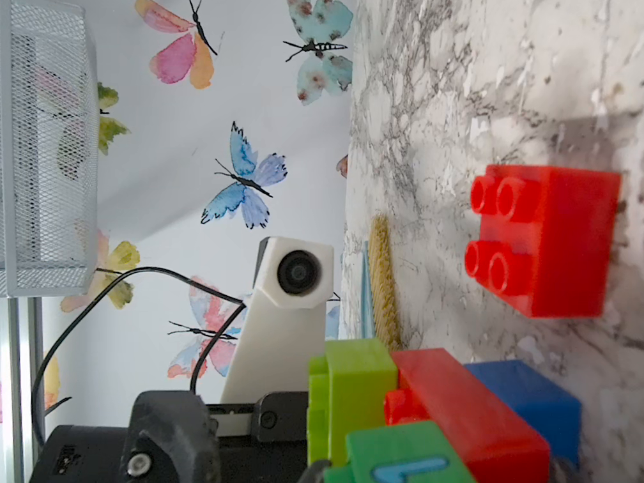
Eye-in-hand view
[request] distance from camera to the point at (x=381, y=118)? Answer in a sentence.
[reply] I'd estimate 36.7 centimetres.
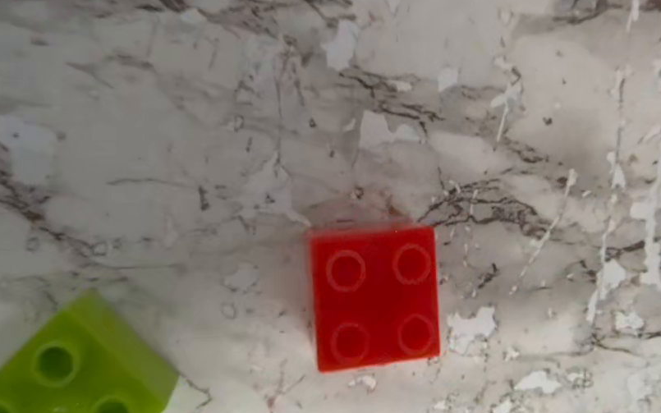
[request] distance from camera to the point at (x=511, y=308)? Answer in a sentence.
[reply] I'd estimate 16.4 centimetres.
